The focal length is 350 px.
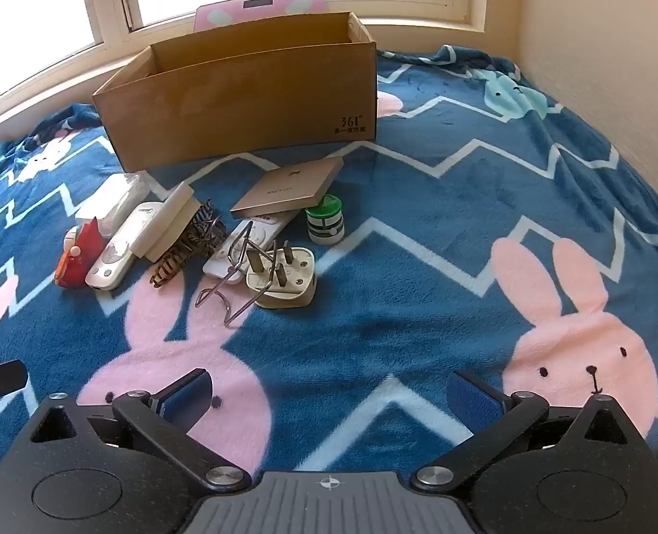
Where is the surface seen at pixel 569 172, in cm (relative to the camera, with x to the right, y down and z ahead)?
(28.7, -11.7, 34.8)

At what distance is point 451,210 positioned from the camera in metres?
0.329

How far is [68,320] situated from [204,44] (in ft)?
1.531

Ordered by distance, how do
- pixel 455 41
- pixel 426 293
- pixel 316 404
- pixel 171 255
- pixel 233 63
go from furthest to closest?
pixel 455 41, pixel 233 63, pixel 171 255, pixel 426 293, pixel 316 404

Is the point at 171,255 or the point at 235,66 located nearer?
the point at 171,255

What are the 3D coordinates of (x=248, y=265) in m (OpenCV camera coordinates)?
(-0.063, -0.001, 0.277)

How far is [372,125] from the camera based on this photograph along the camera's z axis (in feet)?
1.345

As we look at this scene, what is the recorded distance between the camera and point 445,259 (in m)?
0.288

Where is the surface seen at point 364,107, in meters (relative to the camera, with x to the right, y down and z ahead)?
(0.041, -0.187, 0.390)

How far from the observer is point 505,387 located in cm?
20.8

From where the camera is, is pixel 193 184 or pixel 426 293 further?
pixel 193 184

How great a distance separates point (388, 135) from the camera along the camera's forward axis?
17.12 inches

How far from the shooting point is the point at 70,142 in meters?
0.568

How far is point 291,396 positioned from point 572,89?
2.066ft

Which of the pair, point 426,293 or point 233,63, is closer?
point 426,293

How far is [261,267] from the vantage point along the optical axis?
0.267 metres

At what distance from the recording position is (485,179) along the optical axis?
0.363 meters

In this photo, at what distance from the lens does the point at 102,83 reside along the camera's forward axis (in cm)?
59.9

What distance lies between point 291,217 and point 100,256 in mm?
194

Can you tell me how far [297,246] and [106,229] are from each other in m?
0.212

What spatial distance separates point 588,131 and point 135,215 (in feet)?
2.025

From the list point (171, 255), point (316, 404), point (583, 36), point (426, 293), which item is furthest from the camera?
point (583, 36)
